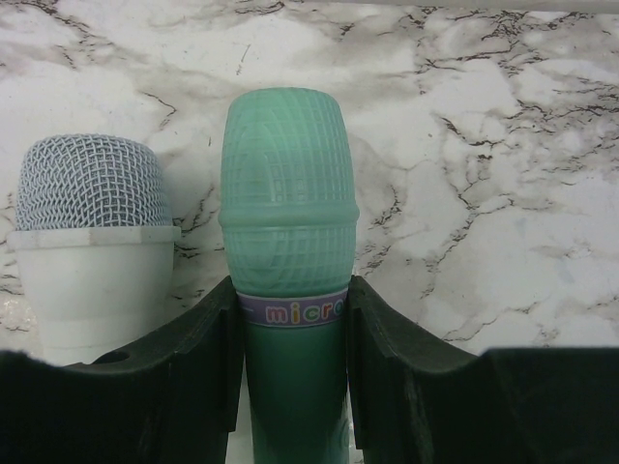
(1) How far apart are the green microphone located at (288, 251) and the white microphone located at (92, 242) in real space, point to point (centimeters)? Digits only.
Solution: 5.4
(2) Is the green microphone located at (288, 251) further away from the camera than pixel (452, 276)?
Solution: no
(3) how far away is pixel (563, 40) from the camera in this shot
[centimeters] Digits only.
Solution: 18.5
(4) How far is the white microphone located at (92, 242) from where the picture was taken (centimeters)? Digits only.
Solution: 10.3
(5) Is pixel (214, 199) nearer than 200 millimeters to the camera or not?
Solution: yes
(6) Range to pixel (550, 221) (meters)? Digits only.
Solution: 0.177
